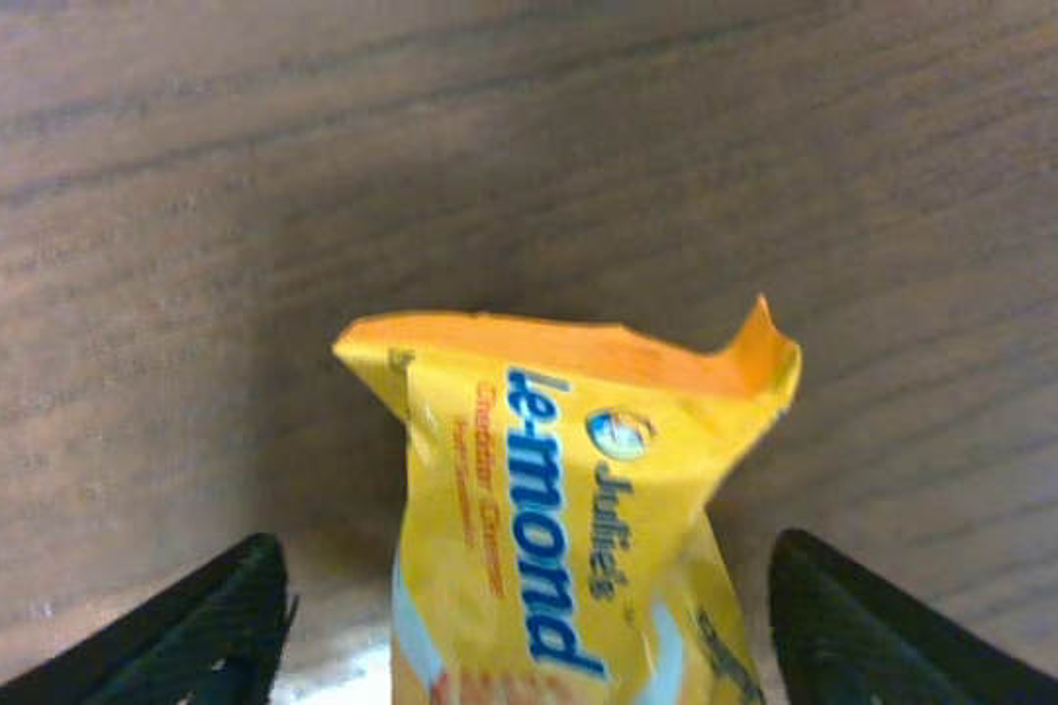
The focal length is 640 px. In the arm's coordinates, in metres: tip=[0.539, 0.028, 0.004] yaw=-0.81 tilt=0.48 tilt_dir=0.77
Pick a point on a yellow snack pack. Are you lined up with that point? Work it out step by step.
Yellow snack pack: pixel (584, 427)
Spot straight below the gripper: (517, 582)
Offset right in the picture ≈ 0.008 m
Offset up in the picture ≈ 0.024 m
Picture right, in the arm's axes = (cos(yaw), sin(yaw)) = (cos(-0.81), sin(-0.81)) = (0.689, -0.724)
Picture up, in the arm's axes = (-sin(yaw), cos(yaw)) = (0.724, 0.689)
Move = offset right × picture right + offset up × picture up = 0.008 × (0.689, -0.724) + 0.024 × (0.724, 0.689) = (0.023, 0.011) m
Target = tip + move = (0.539, 0.028) + (0.023, 0.011) = (0.562, 0.039) m
Distance to move = √(0.023² + 0.011²) = 0.025 m
Lined up (within 0.02 m)? 0.025 ≥ 0.02, so no
